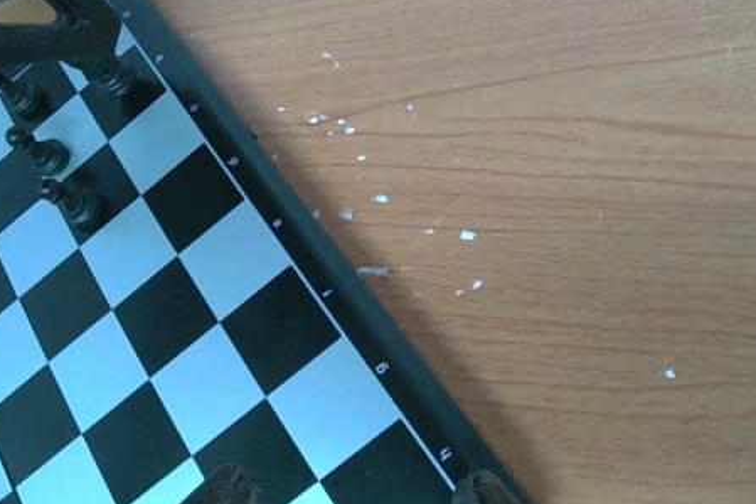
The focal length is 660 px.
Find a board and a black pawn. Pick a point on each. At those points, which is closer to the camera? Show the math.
Board: at (95, 368), depth ≈ 23.4 cm
Black pawn: at (51, 157), depth ≈ 25.9 cm
Comparison: 23.4 < 25.9
Answer: board
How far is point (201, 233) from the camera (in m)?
0.236
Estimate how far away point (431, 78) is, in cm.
24.5
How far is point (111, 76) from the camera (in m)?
0.260
